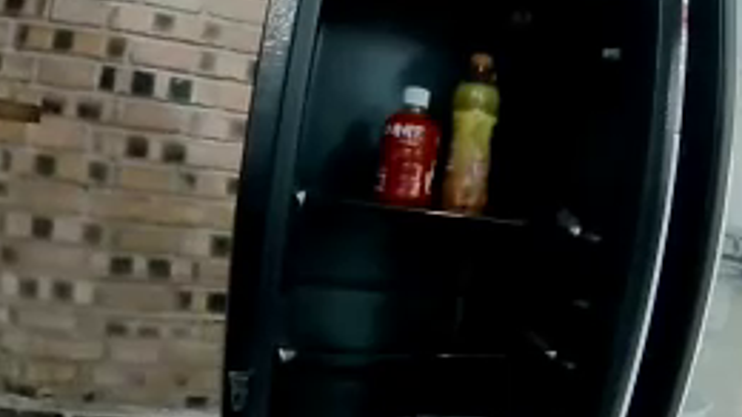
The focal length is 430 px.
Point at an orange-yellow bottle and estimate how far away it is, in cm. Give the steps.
Pixel: (472, 135)
Endpoints: (463, 213), (481, 51)
Span in pixels = √((481 − 463)² + (213 − 51)²) = 163 px
Real span ≈ 22.8 cm
Depth = focal length × real span / span in pixels = 430 × 22.8 / 163 = 60.1 cm
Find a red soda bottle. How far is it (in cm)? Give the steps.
Pixel: (412, 147)
Endpoints: (403, 205), (417, 86)
Span in pixels = √((417 − 403)² + (205 − 86)²) = 120 px
Real span ≈ 14.8 cm
Depth = focal length × real span / span in pixels = 430 × 14.8 / 120 = 53.0 cm
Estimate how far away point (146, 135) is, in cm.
78.1
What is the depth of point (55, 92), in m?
0.702
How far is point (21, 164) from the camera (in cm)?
69.1
